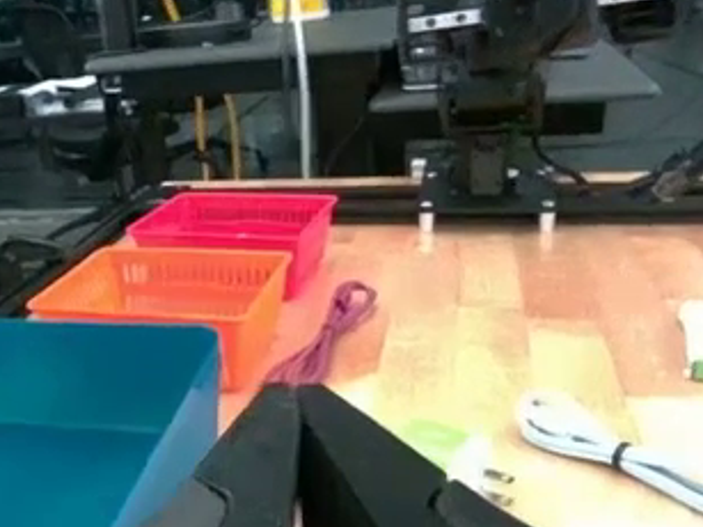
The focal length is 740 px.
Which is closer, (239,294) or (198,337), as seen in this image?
(198,337)

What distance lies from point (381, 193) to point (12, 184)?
10.801 feet

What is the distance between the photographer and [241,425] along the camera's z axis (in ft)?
0.287

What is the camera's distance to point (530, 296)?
1.912 ft

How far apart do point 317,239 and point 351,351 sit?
144 mm

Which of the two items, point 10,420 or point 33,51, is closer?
point 10,420

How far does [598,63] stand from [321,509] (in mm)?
1161

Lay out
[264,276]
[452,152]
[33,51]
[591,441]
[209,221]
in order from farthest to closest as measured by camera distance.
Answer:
[33,51]
[452,152]
[209,221]
[264,276]
[591,441]

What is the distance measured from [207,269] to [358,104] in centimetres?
57.8

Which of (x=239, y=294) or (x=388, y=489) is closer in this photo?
(x=388, y=489)

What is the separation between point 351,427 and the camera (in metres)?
0.089

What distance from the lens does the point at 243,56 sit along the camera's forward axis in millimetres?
1052

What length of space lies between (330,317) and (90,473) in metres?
0.212

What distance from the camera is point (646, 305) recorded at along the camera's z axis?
1.852 ft

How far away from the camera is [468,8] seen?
54.4 cm

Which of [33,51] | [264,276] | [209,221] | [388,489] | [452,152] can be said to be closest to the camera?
[388,489]

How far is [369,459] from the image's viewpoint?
80 millimetres

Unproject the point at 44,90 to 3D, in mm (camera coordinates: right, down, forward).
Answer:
(-920, -524, 2124)

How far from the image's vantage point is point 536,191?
0.733 meters

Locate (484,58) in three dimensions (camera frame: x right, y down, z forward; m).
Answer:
(0.090, -0.144, 0.555)

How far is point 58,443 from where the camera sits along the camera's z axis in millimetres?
402

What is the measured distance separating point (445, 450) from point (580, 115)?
2.552 ft

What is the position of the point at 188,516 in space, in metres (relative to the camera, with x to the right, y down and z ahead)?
(-0.014, 0.023, 0.064)
